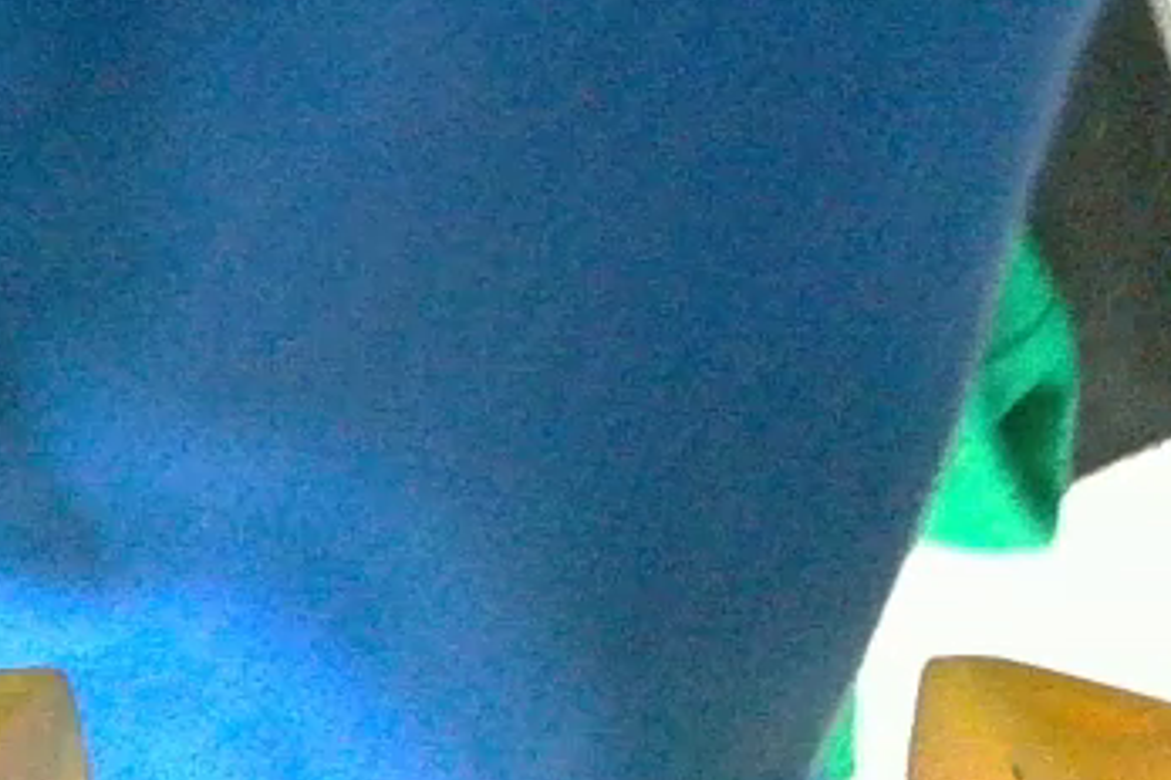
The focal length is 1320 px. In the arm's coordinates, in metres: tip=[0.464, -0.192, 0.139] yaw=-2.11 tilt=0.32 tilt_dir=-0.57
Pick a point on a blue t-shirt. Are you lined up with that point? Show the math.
Blue t-shirt: at (237, 45)
Going straight down, the gripper lands at: (493, 631)
Gap right in the image ≈ -0.021 m
Gap up in the image ≈ 0.048 m
Image right, in the arm's axes = (cos(yaw), sin(yaw)) = (cos(-2.11), sin(-2.11)) = (-0.513, -0.858)
Image up, in the arm's axes = (-sin(yaw), cos(yaw)) = (0.858, -0.513)
Move = gap right * image right + gap up * image up = -0.021 * (-0.513, -0.858) + 0.048 * (0.858, -0.513) = (0.052, -0.007) m
Target = tip + move = (0.464, -0.192) + (0.052, -0.007) = (0.516, -0.199) m
Length of the move = sqrt(0.052^2 + (-0.007)^2) = 0.052 m
Lined up (within 0.02 m)? 0.052 >= 0.02, so no
